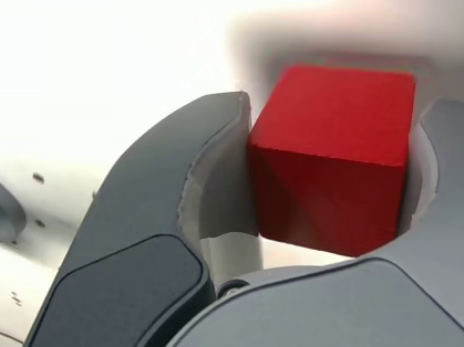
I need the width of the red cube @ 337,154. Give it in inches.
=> 1.5 in.
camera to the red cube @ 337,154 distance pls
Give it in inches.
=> 3.9 in.
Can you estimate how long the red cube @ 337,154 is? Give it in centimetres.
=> 5.3 cm.
